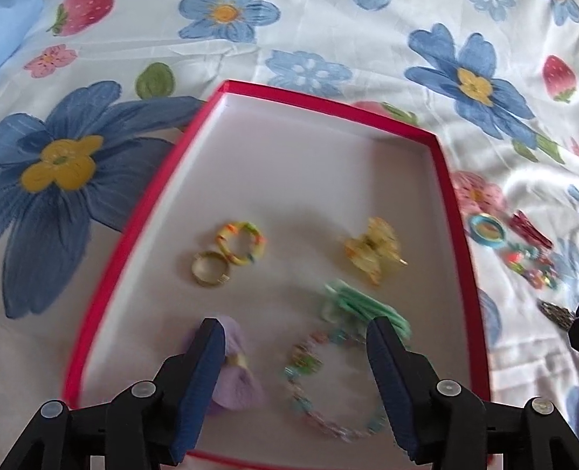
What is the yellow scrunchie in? A white box with red edges
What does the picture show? A white box with red edges holds hair accessories and a beaded bracelet on a floral cloth, with a dark gripper in front and more small items to the right.
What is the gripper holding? Nothing clearly; its jaws are open
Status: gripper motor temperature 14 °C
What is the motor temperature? 14 °C
Could you check which is nearer to the camera, the point at (x=433, y=75) or the point at (x=195, y=149)? Tell me briefly. The point at (x=195, y=149) is nearer.
Which one's nearer, the purple bow at (x=236, y=378) or the point at (x=507, y=174)? Tell me briefly. The purple bow at (x=236, y=378), I think.
